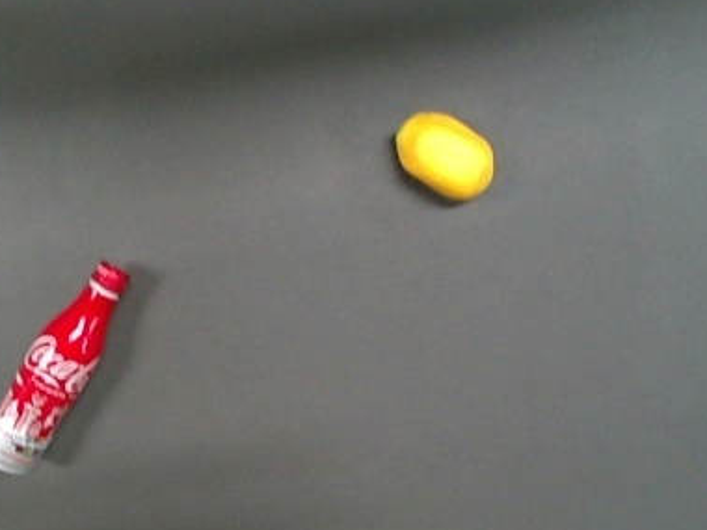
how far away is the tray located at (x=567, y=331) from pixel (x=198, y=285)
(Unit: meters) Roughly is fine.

no tray in this image

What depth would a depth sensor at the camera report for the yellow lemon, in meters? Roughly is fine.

0.54

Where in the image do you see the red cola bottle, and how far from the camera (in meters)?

(x=58, y=371), 0.54 m

